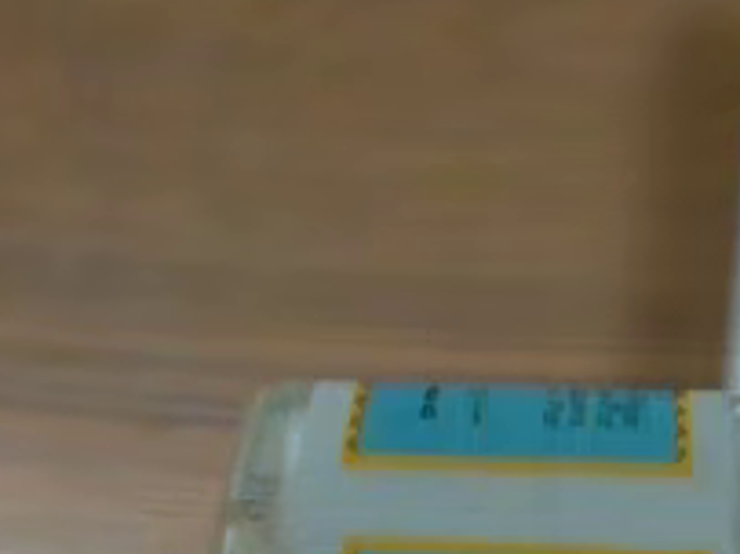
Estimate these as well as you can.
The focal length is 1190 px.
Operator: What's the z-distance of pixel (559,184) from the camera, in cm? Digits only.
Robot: 23.8
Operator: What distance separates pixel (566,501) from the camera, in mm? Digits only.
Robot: 71
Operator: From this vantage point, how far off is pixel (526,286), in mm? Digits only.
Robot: 242
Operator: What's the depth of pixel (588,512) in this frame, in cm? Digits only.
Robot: 7.0
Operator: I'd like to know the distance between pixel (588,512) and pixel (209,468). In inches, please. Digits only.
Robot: 7.7
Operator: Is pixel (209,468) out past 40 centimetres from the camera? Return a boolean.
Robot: false
